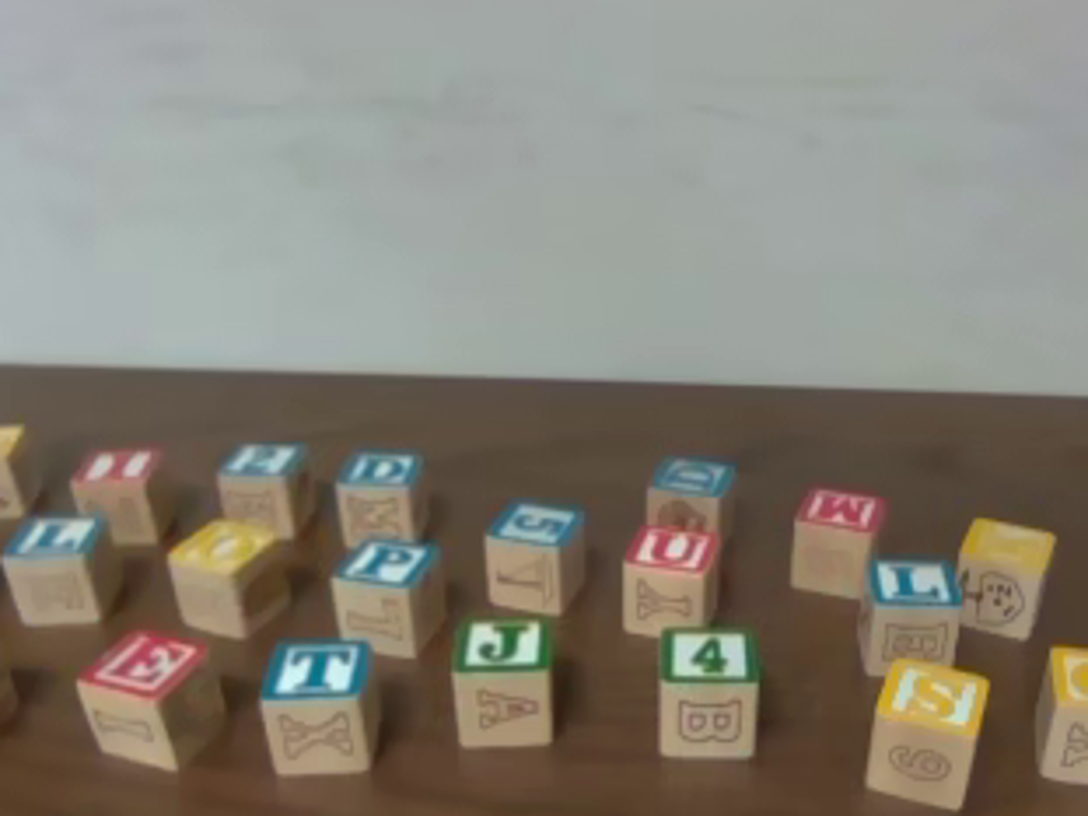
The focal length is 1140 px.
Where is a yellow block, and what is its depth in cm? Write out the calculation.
Pixel: (928, 695)
Endpoints: (886, 686), (985, 707)
Size in the image = √((985 - 886)² + (707 - 686)²) = 101 px
True size ≈ 2.9 cm
Distance from the camera = focal length · true size / size in the image = 1140 · 2.9 / 101 = 32.7 cm
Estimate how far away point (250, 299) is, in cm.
61.5
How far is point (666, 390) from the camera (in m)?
0.61
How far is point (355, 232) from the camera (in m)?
0.59
